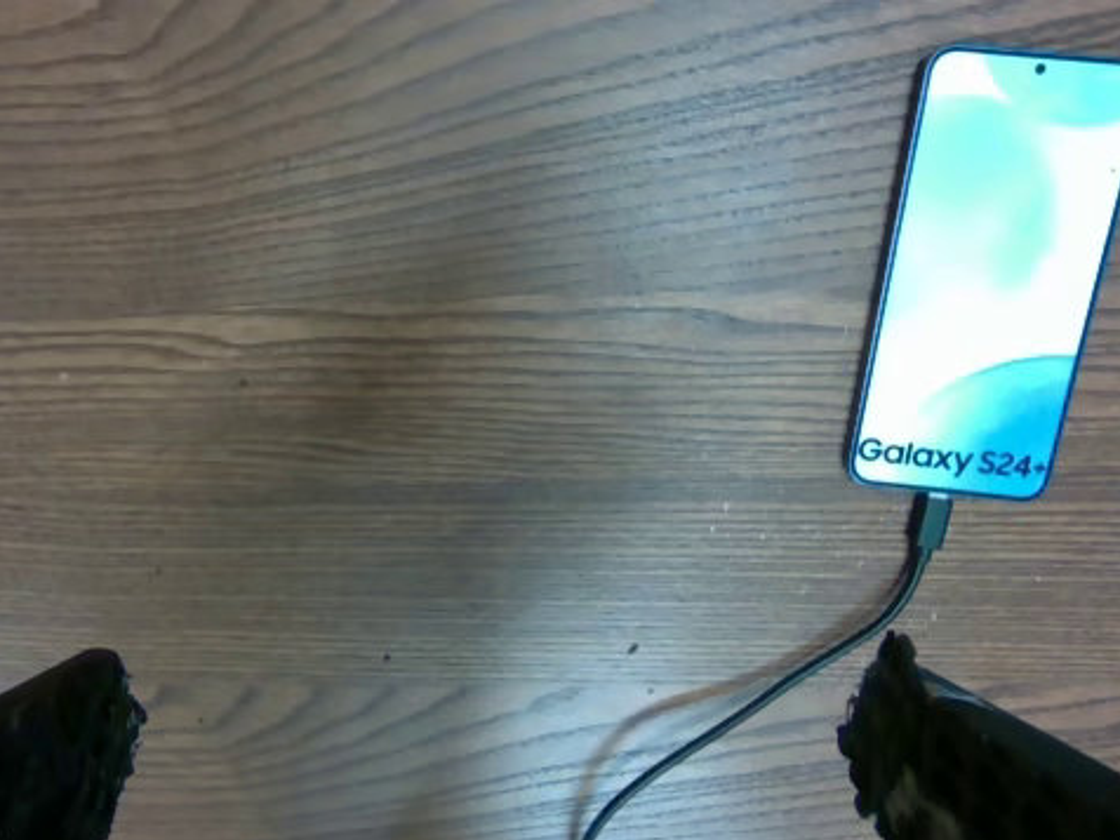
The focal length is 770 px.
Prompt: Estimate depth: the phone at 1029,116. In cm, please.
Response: Approximately 26.3 cm

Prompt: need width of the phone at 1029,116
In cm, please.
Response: Approximately 7.6 cm

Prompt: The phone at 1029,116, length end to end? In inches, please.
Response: Approximately 6.2 in

